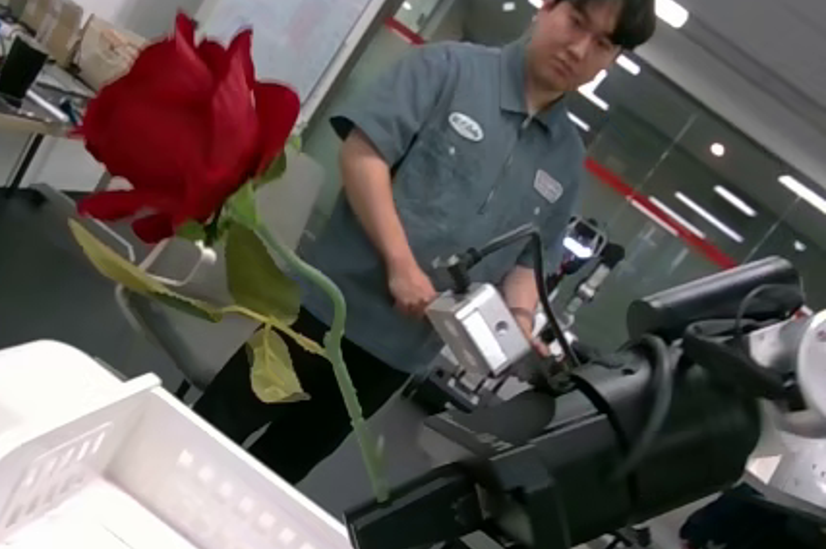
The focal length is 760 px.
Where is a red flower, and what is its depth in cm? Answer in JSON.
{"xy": [182, 130], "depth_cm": 26.9}
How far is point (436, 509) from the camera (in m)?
0.369
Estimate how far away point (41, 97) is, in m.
2.037
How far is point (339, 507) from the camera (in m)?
2.681
